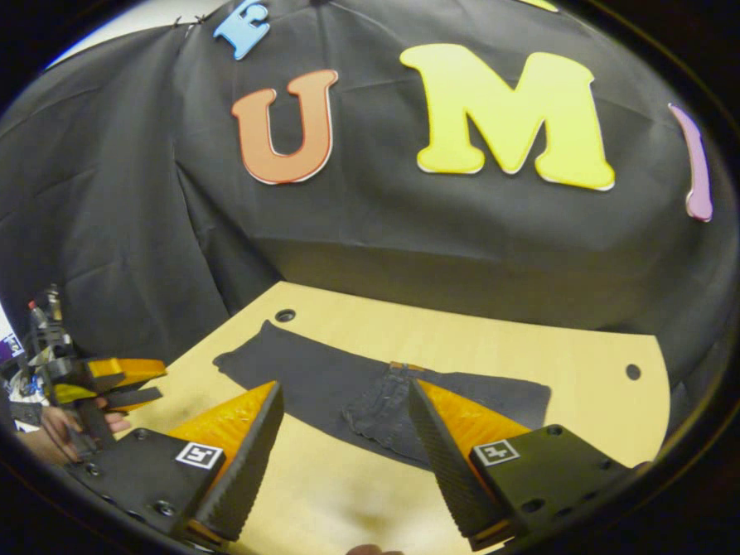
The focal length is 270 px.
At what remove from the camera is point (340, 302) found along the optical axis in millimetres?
712

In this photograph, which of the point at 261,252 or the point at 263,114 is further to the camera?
the point at 261,252

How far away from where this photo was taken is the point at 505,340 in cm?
51.8

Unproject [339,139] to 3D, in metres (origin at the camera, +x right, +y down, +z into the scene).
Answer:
(-0.060, -0.342, 0.509)

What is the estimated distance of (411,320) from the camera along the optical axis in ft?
2.047

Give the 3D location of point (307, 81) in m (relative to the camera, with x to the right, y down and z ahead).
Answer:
(-0.129, -0.519, 0.450)

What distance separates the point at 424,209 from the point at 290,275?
1.525ft

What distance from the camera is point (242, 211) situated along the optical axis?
2.161ft

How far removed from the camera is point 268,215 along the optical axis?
26.03 inches

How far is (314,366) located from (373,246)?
1.063 ft

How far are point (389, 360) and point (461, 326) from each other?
19.3 cm

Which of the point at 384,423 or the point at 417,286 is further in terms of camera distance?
the point at 417,286

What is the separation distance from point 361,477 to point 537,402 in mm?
313

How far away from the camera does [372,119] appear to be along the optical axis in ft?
1.510

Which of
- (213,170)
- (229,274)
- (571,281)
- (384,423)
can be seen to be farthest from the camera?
(229,274)

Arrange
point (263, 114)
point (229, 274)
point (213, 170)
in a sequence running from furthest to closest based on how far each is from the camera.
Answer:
point (229, 274) > point (213, 170) > point (263, 114)

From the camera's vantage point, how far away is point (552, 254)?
43.8 centimetres

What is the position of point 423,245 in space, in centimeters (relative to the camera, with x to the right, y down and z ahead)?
(11.4, -7.6, 55.2)

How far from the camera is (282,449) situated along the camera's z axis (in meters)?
0.331

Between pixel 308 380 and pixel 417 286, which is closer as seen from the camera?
pixel 308 380

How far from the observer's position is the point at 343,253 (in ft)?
2.134

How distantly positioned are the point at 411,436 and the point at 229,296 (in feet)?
2.518

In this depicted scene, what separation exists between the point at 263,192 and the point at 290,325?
0.401 metres
